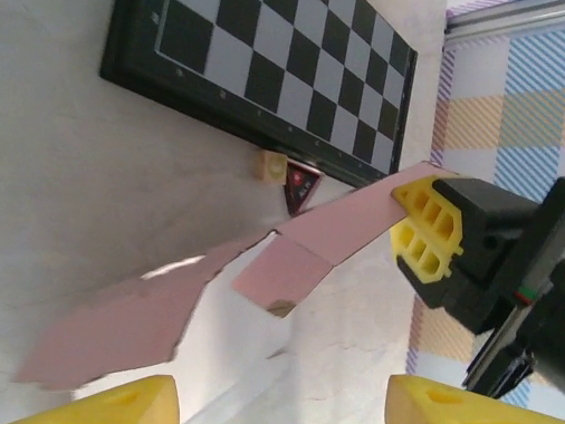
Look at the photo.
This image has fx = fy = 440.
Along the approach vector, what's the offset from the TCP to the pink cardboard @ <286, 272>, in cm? Around 6.5 cm to go.
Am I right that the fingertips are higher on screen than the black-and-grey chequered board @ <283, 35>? No.
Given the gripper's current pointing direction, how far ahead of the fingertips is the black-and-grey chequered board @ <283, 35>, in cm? About 33.8 cm, forward only.
